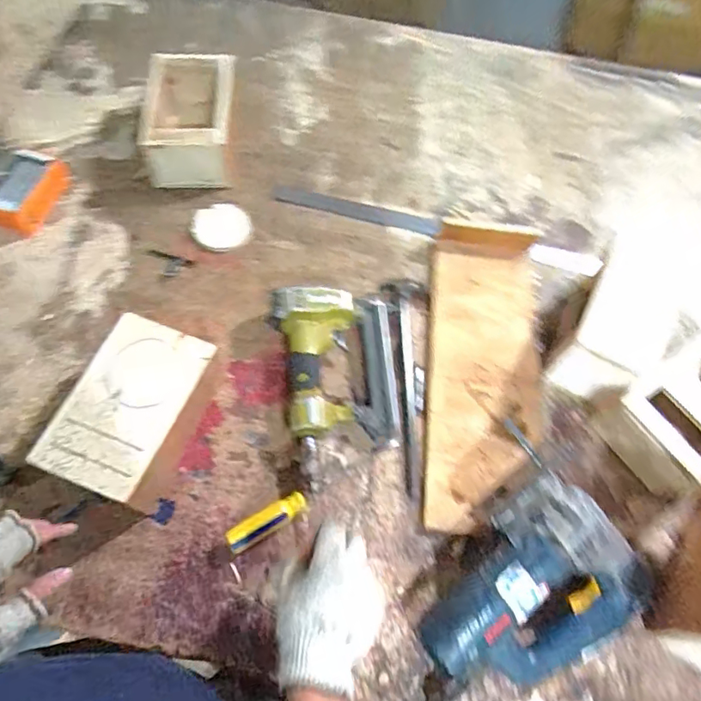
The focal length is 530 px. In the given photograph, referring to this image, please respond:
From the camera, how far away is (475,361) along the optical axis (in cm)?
69.6

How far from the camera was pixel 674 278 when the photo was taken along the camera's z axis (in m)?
0.751

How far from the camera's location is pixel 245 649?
56.5cm

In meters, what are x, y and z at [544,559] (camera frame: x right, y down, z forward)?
(0.198, 0.214, 0.545)

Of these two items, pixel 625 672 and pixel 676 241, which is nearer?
pixel 625 672

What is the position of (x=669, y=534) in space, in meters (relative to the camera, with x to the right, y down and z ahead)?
(0.378, 0.218, 0.631)

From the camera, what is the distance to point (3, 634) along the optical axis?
42.4 cm

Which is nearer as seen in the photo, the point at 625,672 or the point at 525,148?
the point at 625,672

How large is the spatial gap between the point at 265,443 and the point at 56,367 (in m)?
0.295

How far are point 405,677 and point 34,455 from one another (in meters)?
0.454

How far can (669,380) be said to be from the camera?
0.613 metres

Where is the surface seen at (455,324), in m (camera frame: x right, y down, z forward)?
(0.140, -0.035, 0.711)

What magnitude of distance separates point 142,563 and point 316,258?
17.75 inches

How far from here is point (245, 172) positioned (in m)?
0.823

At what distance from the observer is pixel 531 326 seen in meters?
0.715

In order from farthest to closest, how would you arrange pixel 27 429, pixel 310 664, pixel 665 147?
pixel 665 147 → pixel 27 429 → pixel 310 664

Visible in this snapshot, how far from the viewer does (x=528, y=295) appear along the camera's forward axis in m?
0.727

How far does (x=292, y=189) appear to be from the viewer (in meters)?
0.826

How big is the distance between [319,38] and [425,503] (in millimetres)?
785

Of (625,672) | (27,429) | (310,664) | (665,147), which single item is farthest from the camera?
(665,147)

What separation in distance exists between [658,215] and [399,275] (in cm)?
40.9

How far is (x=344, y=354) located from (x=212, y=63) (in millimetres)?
509
